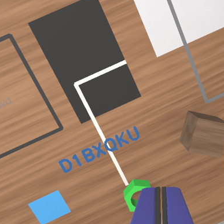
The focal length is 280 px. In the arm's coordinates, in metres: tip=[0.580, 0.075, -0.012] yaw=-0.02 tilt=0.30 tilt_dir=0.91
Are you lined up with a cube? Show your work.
Cube: at (204, 134)
Going straight down, the gripper lands at: (150, 164)
Offset right in the image ≈ 0.026 m
Offset up in the image ≈ 0.023 m
Image right, in the arm's axes = (cos(yaw), sin(yaw)) = (cos(-0.02), sin(-0.02)) = (1.000, -0.020)
Image up, in the arm's axes = (-sin(yaw), cos(yaw)) = (0.020, 1.000)
Move = offset right × image right + offset up × image up = 0.026 × (1.000, -0.020) + 0.023 × (0.020, 1.000) = (0.026, 0.022) m
New position = tip + move = (0.580, 0.075) + (0.026, 0.022) = (0.606, 0.097) m
Distance to move = √(0.026² + 0.022²) = 0.034 m
Lined up (within 0.02 m)? 0.034 ≥ 0.02, so no
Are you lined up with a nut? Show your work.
Nut: at (132, 188)
Going straight down, the gripper lands at: (150, 164)
Offset right in the image ≈ -0.012 m
Offset up in the image ≈ -0.009 m
Image right, in the arm's axes = (cos(yaw), sin(yaw)) = (cos(-0.02), sin(-0.02)) = (1.000, -0.020)
Image up, in the arm's axes = (-sin(yaw), cos(yaw)) = (0.020, 1.000)
Move = offset right × image right + offset up × image up = -0.012 × (1.000, -0.020) + (-0.009) × (0.020, 1.000) = (-0.012, -0.009) m
New position = tip + move = (0.580, 0.075) + (-0.012, -0.009) = (0.568, 0.066) m
Distance to move = √((-0.012)² + (-0.009)²) = 0.015 m
Lined up (within 0.02 m)? 0.015 < 0.02, so yes
